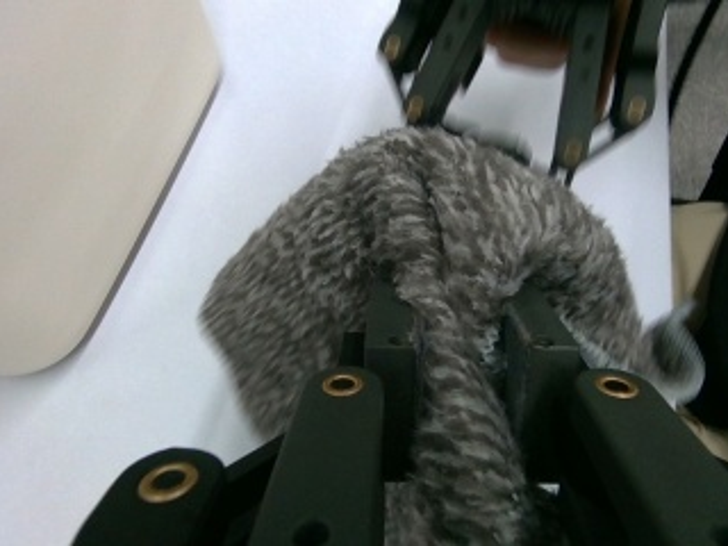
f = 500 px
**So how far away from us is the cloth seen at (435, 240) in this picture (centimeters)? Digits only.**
8.4

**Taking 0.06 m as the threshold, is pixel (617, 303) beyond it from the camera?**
yes

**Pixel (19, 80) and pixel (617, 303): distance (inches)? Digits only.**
9.1

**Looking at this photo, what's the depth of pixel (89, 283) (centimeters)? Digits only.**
26.8

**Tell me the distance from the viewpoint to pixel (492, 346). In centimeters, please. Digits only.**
8.1

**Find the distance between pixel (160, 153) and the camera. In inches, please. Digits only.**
11.9

